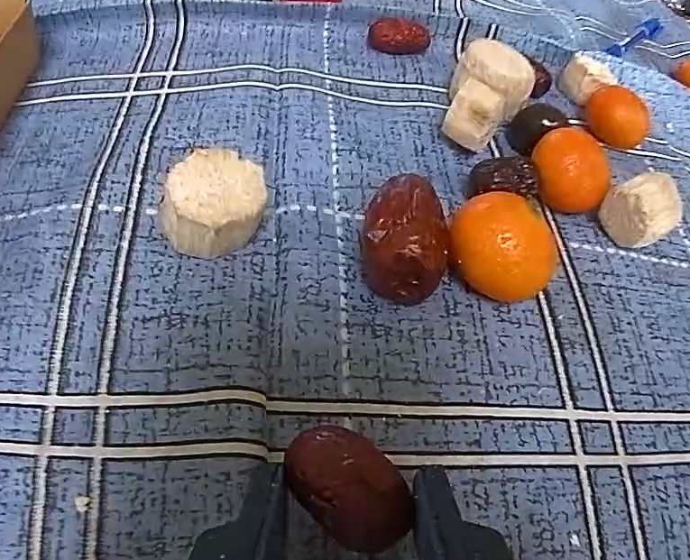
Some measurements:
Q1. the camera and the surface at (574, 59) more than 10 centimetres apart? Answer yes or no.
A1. Yes.

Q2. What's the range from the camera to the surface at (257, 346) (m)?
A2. Estimated at 0.154 metres.

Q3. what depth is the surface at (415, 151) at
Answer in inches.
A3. Maybe 8.4 inches.

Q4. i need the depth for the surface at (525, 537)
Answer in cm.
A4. Close to 13.1 centimetres.

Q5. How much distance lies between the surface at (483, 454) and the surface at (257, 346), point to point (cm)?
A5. Close to 7.0 centimetres.

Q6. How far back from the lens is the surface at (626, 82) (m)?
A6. Its depth is about 0.278 metres.

